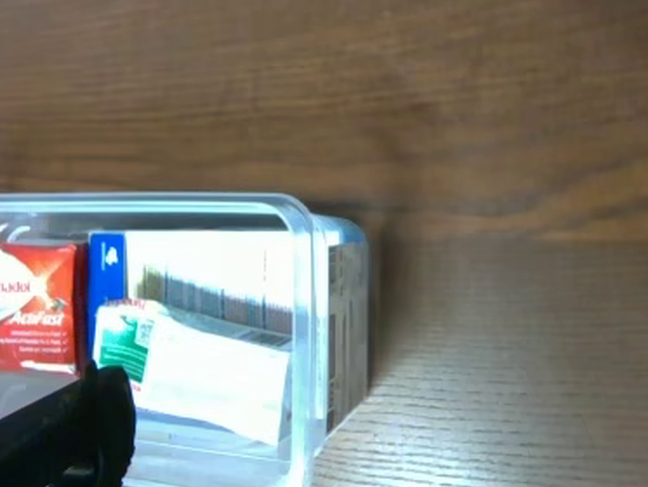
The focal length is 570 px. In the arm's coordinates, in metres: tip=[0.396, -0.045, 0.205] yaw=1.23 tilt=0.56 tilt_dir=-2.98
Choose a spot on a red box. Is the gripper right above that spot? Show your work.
Red box: at (39, 270)
Where the gripper would land: (528, 299)
Offset right in the image ≈ -0.276 m
Offset up in the image ≈ 0.010 m
Image right, in the arm's axes = (cos(yaw), sin(yaw)) = (cos(1.23), sin(1.23)) = (0.334, 0.942)
Image up, in the arm's axes = (-sin(yaw), cos(yaw)) = (-0.942, 0.334)
Move = offset right × image right + offset up × image up = -0.276 × (0.334, 0.942) + 0.010 × (-0.942, 0.334) = (-0.102, -0.257) m
Goal = tip + move = (0.396, -0.045) + (-0.102, -0.257) = (0.294, -0.302) m
Length of the move = √((-0.102)² + (-0.257)²) = 0.277 m
Lined up (within 0.02 m)? 0.277 ≥ 0.02, so no
